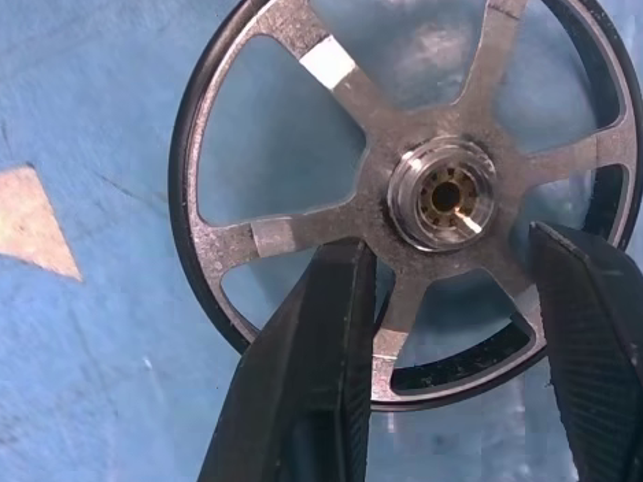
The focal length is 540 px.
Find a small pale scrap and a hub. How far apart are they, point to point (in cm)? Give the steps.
Small pale scrap: pixel (4, 215), depth ~ 12.8 cm
Hub: pixel (440, 192), depth ~ 8.9 cm
Difference in the image plane ~ 10.2 cm
Depth difference = 12.8 - 8.9 = 3.9 cm
Distance = sqrt(difference in the image plane**2 + depth difference**2) = sqrt(10.2**2 + 3.9**2) = 10.9 cm
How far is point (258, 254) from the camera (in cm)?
8.7
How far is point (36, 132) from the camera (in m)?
0.125
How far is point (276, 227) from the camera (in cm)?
8.7
